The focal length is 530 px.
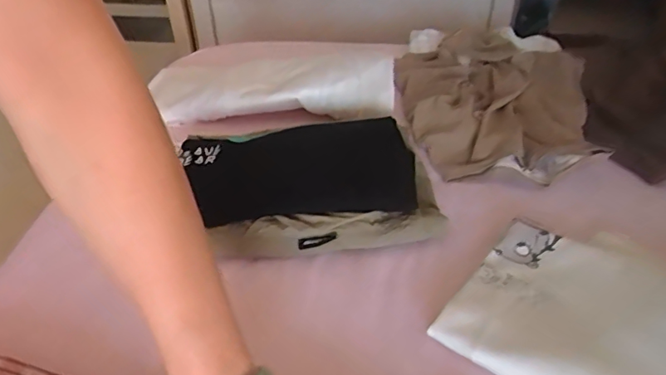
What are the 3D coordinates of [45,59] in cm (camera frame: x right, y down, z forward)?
(-13.4, -6.0, 24.6)

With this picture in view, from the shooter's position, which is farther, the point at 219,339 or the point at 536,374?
the point at 536,374

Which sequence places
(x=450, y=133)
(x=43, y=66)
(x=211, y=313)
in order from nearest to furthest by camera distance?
(x=43, y=66) < (x=211, y=313) < (x=450, y=133)

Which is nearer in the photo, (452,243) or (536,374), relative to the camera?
(536,374)

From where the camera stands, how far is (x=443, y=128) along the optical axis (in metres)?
0.641

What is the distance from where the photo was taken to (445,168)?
612 mm

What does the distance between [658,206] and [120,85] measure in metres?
0.510

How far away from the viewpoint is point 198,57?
81.8 cm

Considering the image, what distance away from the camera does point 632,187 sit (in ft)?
1.862

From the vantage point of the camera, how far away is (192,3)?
126.6cm

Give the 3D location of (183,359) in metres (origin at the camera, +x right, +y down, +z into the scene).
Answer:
(-0.090, 0.104, 0.319)

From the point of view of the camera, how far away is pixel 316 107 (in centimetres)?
65.2

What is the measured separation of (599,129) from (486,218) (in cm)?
24.6

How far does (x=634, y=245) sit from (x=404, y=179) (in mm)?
216

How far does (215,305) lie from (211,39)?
3.594 ft

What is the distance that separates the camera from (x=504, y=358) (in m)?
0.391

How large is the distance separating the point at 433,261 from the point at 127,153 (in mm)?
296

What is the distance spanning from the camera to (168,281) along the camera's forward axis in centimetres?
30.4

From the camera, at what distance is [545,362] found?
0.381 m

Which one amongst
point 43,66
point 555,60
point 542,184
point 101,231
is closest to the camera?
point 43,66

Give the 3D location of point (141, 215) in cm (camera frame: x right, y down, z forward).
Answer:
(-10.5, 1.5, 28.9)

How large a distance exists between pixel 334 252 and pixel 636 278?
0.262 m

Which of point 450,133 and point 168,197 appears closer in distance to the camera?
point 168,197
